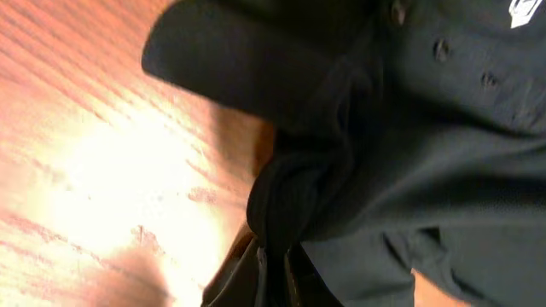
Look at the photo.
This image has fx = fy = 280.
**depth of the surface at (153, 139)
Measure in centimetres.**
15.2 centimetres

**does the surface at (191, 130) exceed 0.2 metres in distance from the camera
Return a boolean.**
False

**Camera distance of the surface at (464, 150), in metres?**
0.185 metres

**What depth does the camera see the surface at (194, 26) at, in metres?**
0.140 metres

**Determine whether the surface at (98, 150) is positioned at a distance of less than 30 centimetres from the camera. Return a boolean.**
True

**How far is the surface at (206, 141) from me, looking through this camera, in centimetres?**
15.8 centimetres

